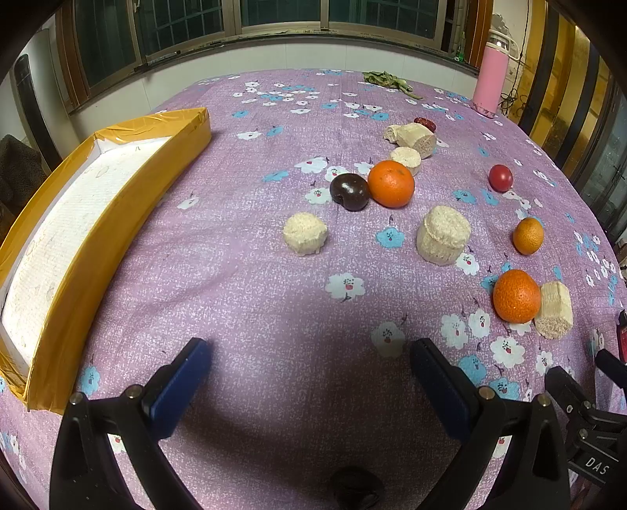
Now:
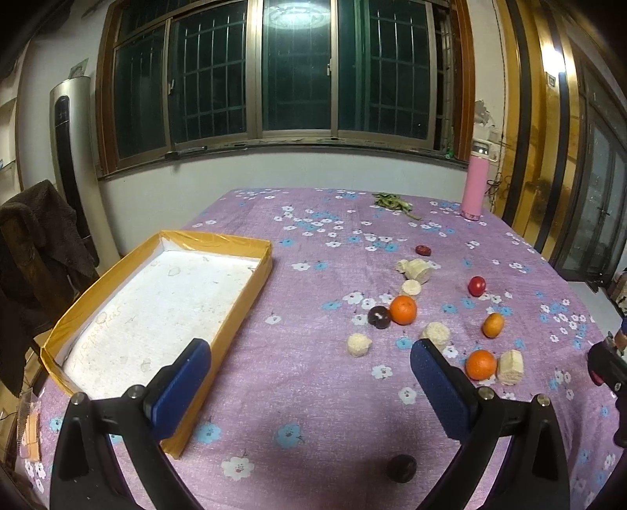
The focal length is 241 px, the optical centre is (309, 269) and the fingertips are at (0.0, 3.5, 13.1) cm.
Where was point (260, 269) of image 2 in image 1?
[181, 139]
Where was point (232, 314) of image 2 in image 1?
[119, 199]
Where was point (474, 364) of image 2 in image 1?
[510, 294]
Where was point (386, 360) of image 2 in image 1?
[357, 265]
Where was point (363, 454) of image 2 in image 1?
[290, 449]
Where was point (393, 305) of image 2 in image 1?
[373, 172]
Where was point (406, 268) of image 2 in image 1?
[399, 134]
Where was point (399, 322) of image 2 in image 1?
[384, 203]
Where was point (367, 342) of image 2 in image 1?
[320, 229]
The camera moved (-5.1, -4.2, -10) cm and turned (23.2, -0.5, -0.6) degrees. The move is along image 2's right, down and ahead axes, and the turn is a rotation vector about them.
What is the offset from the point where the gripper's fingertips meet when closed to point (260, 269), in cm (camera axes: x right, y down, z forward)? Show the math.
Same point in image 1: (181, 139)
Lens distortion: too large to triangulate
Estimated depth: about 30.4 cm
Right of the camera: about -6.3 cm
Down from the camera: about -0.1 cm
From the fingertips = (right, down, depth) - fingertips = (-6.3, -0.1, 30.4) - (0.0, 3.5, 13.1) = (-6.3, -3.6, 17.3) cm
Is that point where the fingertips would close? no
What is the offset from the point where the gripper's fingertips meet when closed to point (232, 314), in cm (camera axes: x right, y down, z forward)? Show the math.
Same point in image 1: (119, 199)
Lens distortion: too large to triangulate
Estimated depth: about 23.4 cm
Right of the camera: about -7.8 cm
Down from the camera: about 4.6 cm
From the fingertips = (right, down, depth) - fingertips = (-7.8, 4.6, 23.4) - (0.0, 3.5, 13.1) = (-7.8, 1.1, 10.3) cm
Is that point where the fingertips would close? no
